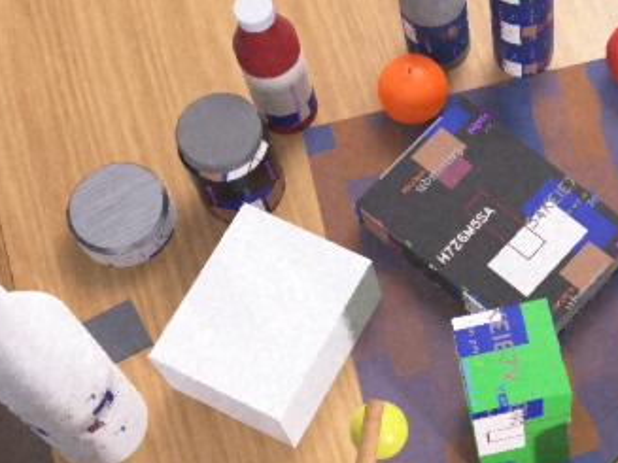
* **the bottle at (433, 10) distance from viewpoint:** 1.21 metres
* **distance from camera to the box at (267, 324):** 1.13 metres
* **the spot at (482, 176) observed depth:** 1.20 metres
